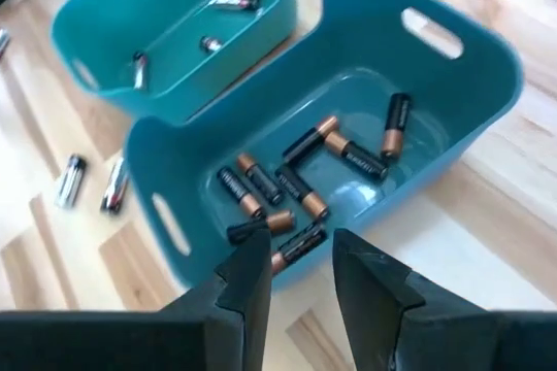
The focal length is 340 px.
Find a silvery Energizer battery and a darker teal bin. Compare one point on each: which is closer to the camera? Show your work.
Silvery Energizer battery: at (75, 169), depth ≈ 31.8 cm
Darker teal bin: at (360, 60), depth ≈ 26.6 cm
Compare the depths: 26.6 < 31.8
Closer to the camera: darker teal bin
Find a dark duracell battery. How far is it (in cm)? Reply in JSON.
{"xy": [238, 190], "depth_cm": 25.1}
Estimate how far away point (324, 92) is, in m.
0.277
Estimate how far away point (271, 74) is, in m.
0.250
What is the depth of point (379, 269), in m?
0.075
